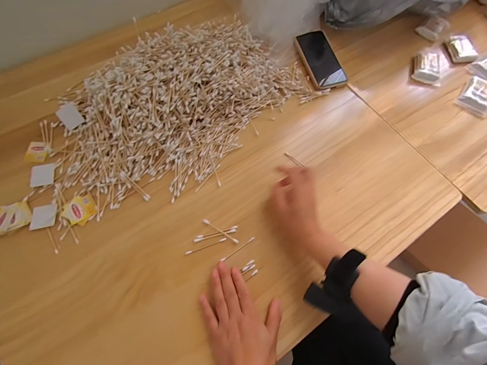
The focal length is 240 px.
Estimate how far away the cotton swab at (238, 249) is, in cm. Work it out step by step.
Opposite edges: (220, 261), (254, 237)
Physical size ≈ 7.0 cm
Apparent size = √((254 - 220)² + (261 - 237)²) = 42 px
Distance = focal length · physical size / apparent size = 240 · 7.0 / 42 = 40.0 cm
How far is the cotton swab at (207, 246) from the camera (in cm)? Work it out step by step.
Opposite edges: (184, 254), (226, 238)
Physical size ≈ 7.5 cm
Apparent size = √((226 - 184)² + (254 - 238)²) = 45 px
Distance = focal length · physical size / apparent size = 240 · 7.5 / 45 = 40.0 cm
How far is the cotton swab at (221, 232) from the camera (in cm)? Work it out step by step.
Opposite edges: (203, 219), (238, 243)
Physical size ≈ 7.3 cm
Apparent size = √((238 - 203)² + (243 - 219)²) = 42 px
Distance = focal length · physical size / apparent size = 240 · 7.3 / 42 = 41.7 cm
